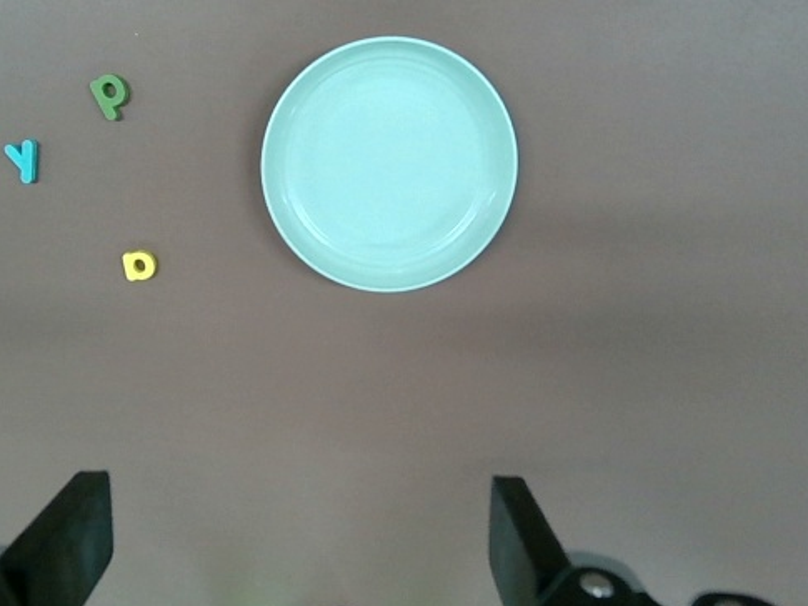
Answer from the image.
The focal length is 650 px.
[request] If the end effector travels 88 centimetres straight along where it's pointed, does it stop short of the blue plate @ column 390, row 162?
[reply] no
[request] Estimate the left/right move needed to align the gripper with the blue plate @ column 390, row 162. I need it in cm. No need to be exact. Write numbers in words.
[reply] right: five centimetres
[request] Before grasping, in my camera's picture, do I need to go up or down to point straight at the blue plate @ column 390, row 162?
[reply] up
